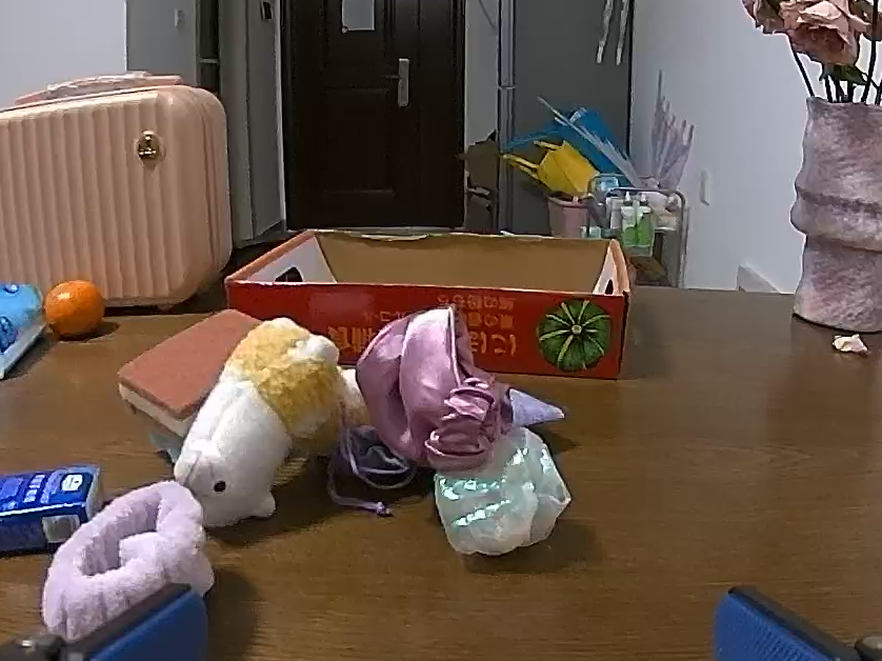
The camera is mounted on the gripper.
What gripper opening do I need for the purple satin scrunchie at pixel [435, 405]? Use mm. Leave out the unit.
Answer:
61
